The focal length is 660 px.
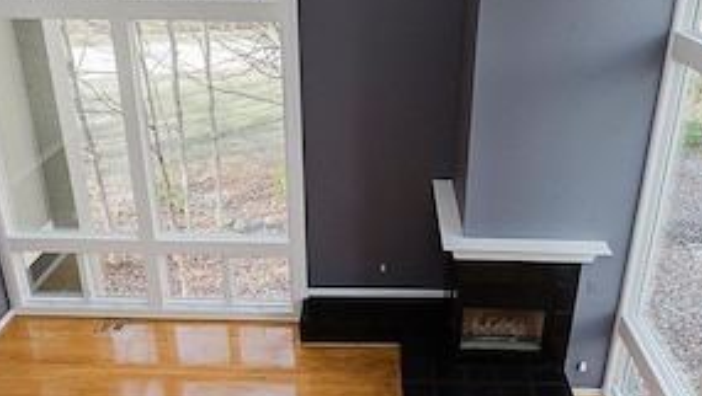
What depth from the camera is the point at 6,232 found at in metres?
6.00

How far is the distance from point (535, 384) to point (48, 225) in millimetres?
4494

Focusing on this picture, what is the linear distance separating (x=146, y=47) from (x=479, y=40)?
283 centimetres

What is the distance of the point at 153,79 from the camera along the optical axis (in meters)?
5.57

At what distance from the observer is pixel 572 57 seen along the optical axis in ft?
13.4

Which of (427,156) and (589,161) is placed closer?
(589,161)

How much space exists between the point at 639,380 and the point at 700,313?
3.90 feet

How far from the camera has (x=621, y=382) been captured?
503 centimetres

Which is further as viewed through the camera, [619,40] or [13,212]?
[13,212]

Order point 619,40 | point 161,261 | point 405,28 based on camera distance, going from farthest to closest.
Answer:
point 161,261
point 405,28
point 619,40

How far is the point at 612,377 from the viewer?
16.7 ft

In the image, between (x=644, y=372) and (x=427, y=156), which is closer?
(x=644, y=372)

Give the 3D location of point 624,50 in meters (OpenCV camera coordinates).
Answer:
(1.73, -0.93, 4.09)

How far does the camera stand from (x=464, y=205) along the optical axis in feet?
14.7

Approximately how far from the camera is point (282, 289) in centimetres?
625

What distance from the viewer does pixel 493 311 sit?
5008 mm

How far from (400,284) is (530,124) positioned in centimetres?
236

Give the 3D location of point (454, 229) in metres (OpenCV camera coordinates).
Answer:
(0.74, 0.22, 4.64)

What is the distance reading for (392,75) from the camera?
5351mm

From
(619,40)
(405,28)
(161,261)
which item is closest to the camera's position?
(619,40)

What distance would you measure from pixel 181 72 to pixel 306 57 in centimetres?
106

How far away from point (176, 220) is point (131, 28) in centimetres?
172

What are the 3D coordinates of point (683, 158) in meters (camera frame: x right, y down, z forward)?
(2.13, -0.25, 4.12)
